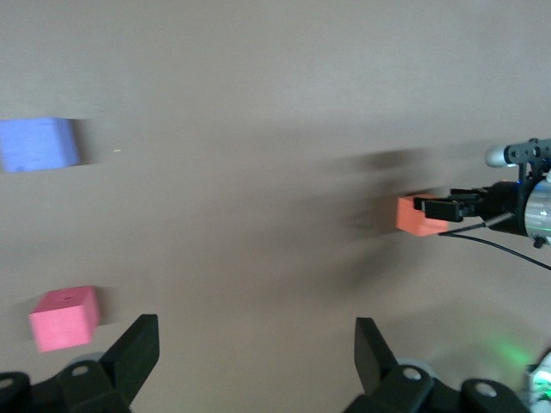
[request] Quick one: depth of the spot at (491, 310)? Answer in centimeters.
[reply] 77.0 centimeters
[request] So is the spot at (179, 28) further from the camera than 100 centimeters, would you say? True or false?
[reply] false
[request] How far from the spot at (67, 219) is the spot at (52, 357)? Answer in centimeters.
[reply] 22.0 centimeters
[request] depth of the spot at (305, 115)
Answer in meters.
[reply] 0.530 meters
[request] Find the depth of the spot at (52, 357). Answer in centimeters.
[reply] 50.4 centimeters
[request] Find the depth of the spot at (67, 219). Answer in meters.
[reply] 0.465 meters
